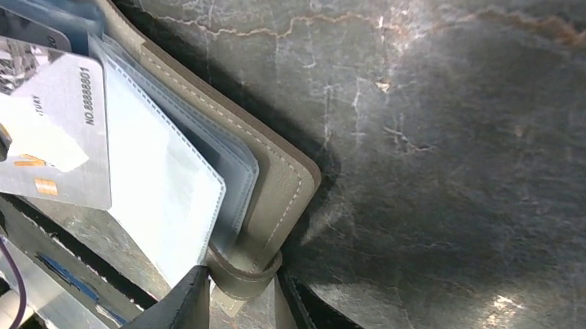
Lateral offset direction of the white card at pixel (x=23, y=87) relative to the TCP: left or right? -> left
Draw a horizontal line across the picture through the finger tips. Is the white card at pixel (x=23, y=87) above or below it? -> above
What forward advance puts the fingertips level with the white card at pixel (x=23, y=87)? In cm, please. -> 3.8
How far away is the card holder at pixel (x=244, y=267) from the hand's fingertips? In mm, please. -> 8
